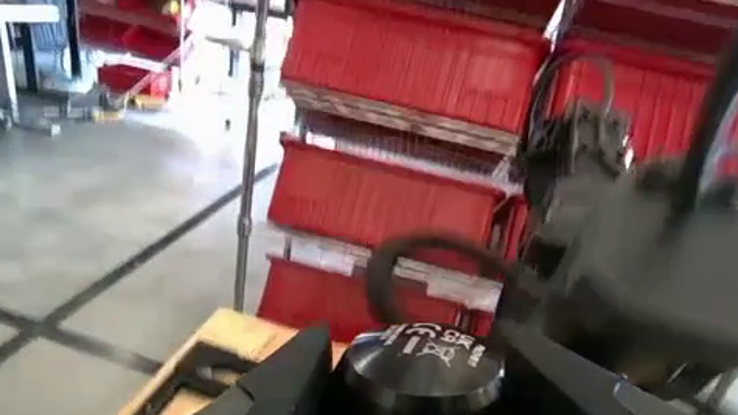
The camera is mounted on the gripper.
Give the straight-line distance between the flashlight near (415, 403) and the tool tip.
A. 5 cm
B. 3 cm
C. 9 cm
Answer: B
